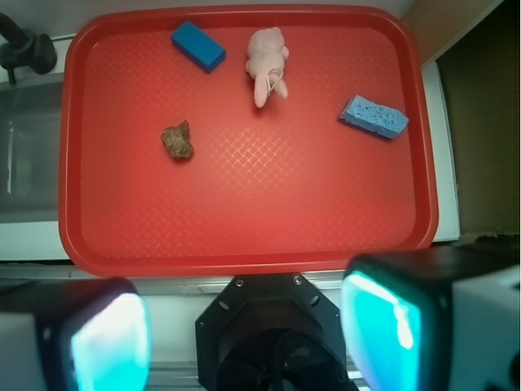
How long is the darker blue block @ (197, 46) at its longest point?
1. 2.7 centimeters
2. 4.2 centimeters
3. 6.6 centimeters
3. 6.6 centimeters
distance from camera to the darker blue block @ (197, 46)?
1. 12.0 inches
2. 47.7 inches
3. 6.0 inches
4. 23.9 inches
1. 12.0 inches
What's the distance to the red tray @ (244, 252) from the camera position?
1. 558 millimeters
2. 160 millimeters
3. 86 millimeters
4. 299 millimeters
4. 299 millimeters
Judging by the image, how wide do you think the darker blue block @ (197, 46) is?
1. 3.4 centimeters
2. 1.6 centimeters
1. 3.4 centimeters
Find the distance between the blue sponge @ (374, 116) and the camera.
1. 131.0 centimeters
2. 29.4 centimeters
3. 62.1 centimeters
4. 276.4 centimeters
2. 29.4 centimeters
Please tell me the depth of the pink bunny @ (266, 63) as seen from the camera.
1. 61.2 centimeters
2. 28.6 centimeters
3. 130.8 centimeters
2. 28.6 centimeters
